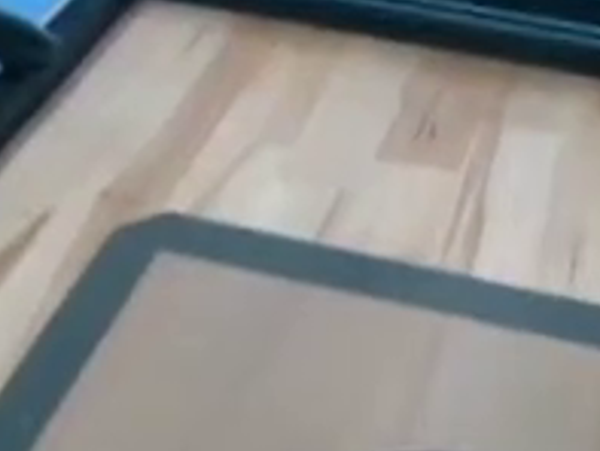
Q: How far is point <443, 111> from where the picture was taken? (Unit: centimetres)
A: 54.7cm
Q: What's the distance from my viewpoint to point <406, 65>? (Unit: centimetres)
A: 58.1cm
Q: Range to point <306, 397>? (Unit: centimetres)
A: 40.1cm
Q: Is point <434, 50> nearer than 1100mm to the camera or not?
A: yes
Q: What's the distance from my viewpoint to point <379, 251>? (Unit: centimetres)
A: 46.5cm
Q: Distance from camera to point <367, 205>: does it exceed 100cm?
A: no
